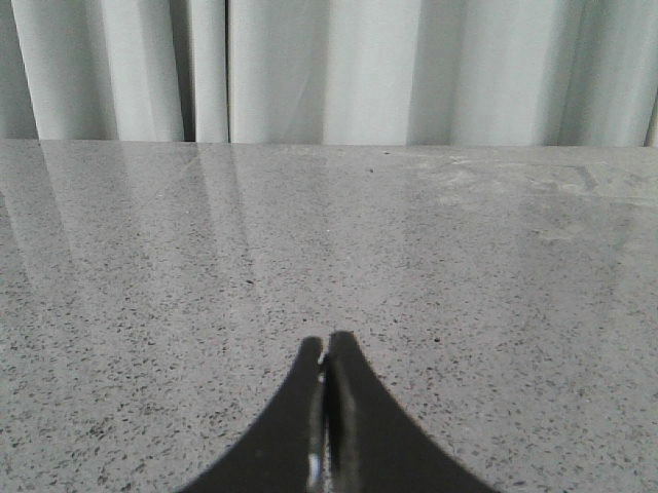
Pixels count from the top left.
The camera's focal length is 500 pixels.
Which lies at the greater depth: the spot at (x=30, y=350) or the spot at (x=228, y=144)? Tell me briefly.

The spot at (x=228, y=144) is deeper.

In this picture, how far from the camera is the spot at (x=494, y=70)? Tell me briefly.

63.1 centimetres from the camera.

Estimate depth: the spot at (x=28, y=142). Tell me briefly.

66.1 centimetres or so.

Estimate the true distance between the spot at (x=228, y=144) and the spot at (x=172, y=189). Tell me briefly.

About 17.5 centimetres apart.

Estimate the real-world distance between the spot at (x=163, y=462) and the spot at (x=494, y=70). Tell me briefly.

Estimated: 58.8 centimetres.

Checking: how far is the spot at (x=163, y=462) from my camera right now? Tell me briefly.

I'd say 20.0 centimetres.

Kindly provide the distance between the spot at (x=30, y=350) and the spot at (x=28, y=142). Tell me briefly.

Best guess: 49.4 centimetres.

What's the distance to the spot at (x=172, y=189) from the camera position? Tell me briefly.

Depth: 49.9 centimetres.

